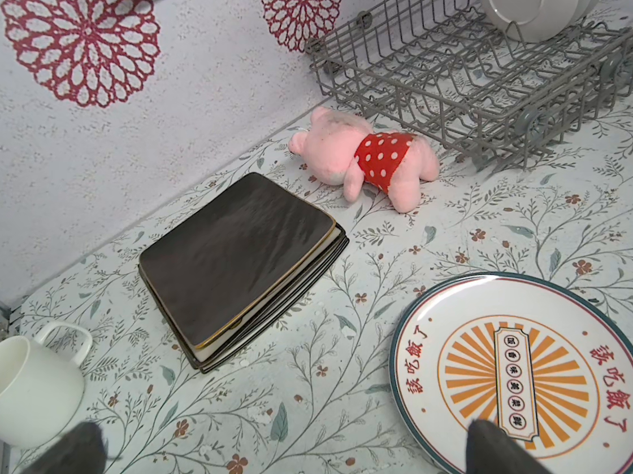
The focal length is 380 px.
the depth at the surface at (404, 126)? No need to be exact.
~599 mm
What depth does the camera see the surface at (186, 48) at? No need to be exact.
~620 mm
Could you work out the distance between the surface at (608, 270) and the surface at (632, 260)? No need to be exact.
~21 mm
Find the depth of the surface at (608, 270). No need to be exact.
~369 mm
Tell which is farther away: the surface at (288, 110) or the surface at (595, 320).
the surface at (288, 110)
